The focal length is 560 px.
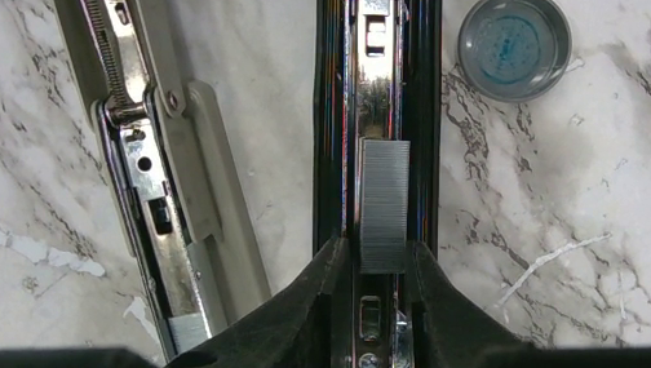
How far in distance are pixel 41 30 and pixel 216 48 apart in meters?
0.06

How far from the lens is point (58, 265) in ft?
0.68

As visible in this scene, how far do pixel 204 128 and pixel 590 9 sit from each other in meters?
0.12

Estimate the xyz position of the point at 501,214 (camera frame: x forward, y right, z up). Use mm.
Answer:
(179, 58, -10)

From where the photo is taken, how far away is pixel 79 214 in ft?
0.66

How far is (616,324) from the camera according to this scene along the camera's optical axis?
7.02 inches

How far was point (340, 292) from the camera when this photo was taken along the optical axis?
0.412 feet

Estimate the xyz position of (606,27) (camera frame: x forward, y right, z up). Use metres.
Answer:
(0.163, 0.087, 0.049)

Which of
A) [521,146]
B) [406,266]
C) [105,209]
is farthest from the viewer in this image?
[105,209]

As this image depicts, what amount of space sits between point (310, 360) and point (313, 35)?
0.12m

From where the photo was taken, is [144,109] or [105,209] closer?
[144,109]

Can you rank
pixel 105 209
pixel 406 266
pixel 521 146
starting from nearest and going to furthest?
pixel 406 266 < pixel 521 146 < pixel 105 209

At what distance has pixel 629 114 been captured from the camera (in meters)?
0.17

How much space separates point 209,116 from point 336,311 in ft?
0.29

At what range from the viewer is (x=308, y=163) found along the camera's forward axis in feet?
0.61

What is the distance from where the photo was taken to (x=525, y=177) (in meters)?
0.17

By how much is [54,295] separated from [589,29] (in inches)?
7.91

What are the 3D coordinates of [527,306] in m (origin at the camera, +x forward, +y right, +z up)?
(0.182, 0.068, -0.042)

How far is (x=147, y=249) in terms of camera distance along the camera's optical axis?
0.17 m

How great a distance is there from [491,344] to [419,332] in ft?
0.04

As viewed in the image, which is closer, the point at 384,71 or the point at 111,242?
the point at 384,71

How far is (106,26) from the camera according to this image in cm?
16.3
